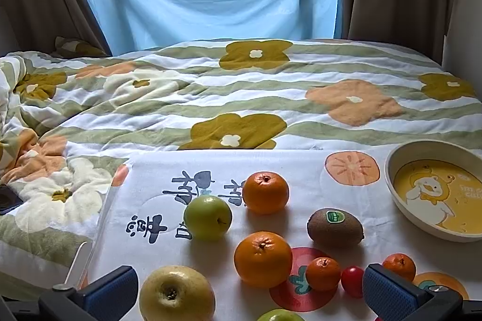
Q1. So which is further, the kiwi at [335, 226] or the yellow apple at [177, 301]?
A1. The kiwi.

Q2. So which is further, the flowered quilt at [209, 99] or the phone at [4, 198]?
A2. The flowered quilt.

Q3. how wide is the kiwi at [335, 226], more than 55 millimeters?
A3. No.

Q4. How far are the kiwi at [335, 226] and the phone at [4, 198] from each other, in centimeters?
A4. About 82.8 centimeters.

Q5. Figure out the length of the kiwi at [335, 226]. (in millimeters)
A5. About 64 millimeters.

